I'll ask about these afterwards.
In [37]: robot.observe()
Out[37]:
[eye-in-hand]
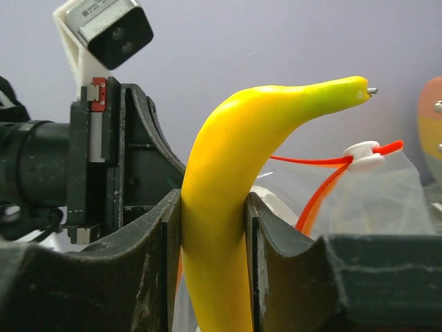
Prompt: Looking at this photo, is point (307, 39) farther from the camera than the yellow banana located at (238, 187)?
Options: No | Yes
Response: Yes

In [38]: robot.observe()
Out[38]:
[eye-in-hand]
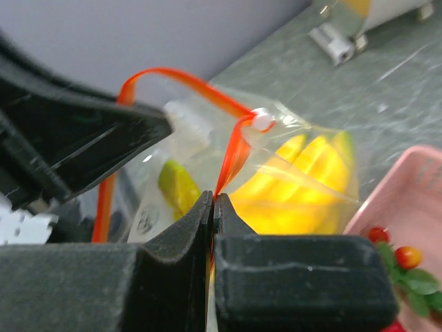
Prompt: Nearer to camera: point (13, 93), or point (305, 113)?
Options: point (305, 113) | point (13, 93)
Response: point (13, 93)

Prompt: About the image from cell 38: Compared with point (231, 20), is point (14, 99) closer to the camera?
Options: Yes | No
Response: Yes

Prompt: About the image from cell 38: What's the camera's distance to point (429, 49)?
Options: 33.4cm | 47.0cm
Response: 47.0cm

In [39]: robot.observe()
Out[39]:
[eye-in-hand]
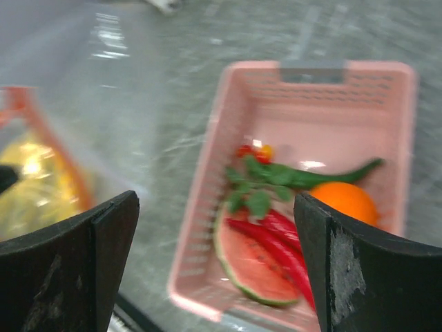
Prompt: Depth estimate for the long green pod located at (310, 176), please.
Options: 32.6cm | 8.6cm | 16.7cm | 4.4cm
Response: 32.6cm

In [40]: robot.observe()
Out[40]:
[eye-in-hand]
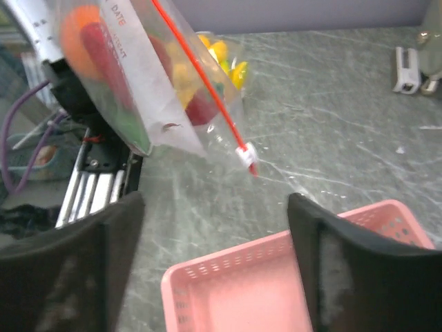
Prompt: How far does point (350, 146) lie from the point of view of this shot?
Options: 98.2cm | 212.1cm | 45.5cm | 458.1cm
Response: 45.5cm

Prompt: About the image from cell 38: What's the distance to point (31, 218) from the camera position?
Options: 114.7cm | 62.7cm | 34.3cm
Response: 34.3cm

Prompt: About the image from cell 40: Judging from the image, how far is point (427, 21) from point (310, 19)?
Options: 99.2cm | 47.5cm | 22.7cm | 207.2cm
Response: 22.7cm

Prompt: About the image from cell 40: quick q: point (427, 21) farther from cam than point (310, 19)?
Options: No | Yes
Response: No

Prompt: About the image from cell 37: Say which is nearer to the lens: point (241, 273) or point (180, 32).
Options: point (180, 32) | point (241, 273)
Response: point (241, 273)

